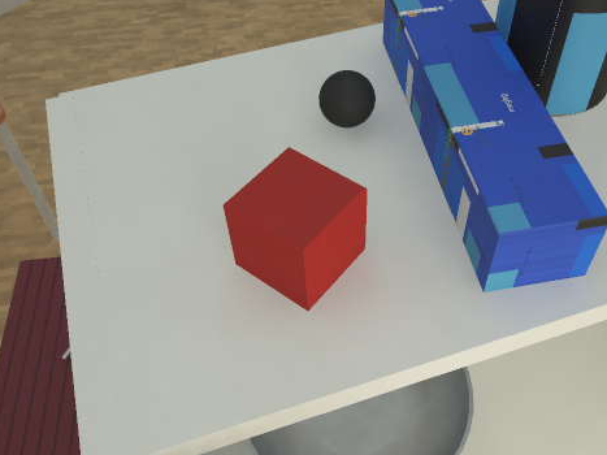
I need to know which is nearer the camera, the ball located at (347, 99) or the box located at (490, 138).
The box

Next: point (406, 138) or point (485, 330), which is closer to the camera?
Point (485, 330)

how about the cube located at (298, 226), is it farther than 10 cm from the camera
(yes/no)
Yes

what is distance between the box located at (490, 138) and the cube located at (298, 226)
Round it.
~9 cm

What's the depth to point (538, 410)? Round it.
~53 cm

